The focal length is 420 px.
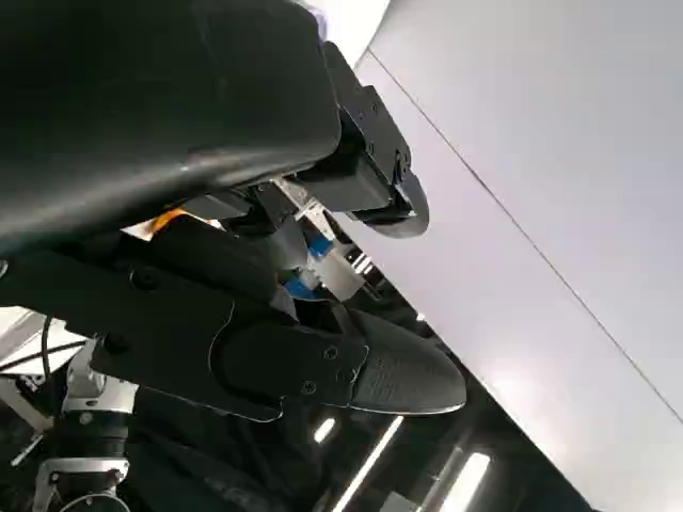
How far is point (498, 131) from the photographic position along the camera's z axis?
525mm

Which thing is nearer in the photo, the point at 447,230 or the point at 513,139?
the point at 513,139

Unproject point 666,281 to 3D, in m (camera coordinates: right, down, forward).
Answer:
(0.381, 0.028, 0.496)

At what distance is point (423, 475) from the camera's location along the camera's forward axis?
3022 millimetres

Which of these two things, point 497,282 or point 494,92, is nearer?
point 494,92

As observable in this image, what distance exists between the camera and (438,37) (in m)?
0.495

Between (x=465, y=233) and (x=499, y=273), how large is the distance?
3.55 inches

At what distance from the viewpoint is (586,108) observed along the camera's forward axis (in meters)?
0.432

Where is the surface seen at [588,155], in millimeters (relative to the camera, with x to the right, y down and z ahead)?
(268, -114, 462)

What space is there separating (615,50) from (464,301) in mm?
516

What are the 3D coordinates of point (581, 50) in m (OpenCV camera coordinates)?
(0.226, -0.201, 0.402)

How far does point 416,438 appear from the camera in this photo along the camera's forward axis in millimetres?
2989

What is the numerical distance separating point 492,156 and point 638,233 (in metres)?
0.194

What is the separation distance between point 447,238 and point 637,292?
0.946ft

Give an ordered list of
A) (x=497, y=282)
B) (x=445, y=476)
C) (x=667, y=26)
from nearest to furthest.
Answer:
1. (x=667, y=26)
2. (x=497, y=282)
3. (x=445, y=476)

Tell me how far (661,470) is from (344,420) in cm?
247.5

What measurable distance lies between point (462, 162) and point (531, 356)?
421mm

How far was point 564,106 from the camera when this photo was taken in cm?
44.6

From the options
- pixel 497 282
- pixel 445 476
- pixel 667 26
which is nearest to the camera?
pixel 667 26

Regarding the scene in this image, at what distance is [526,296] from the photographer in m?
0.687

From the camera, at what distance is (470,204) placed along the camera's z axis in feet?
2.108

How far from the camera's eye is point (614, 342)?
0.625 meters

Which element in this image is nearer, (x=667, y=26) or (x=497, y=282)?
(x=667, y=26)
